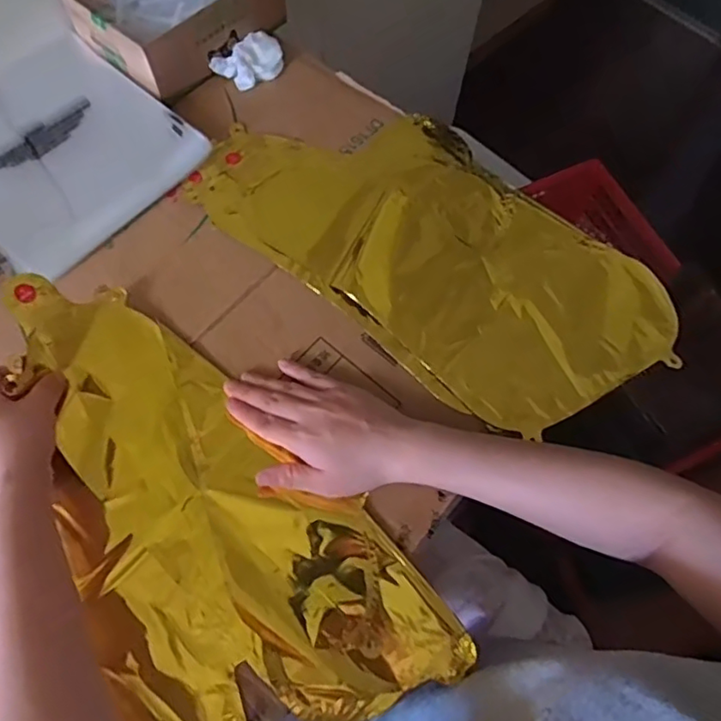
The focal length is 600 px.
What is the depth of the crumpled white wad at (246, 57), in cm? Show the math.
Edge pixels: (208, 61), (284, 61)
Physical span ~ 7.8 cm
Apparent span = 284 - 208 = 76 px
Depth = focal length * physical span / apparent span = 600 * 7.8 / 76 = 61.6 cm
